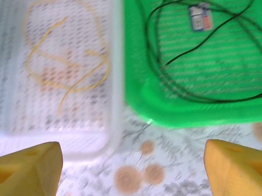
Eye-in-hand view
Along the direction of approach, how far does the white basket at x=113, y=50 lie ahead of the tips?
~0.181 metres
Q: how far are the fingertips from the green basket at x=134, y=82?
~0.170 metres
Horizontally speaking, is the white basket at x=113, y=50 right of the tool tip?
nope
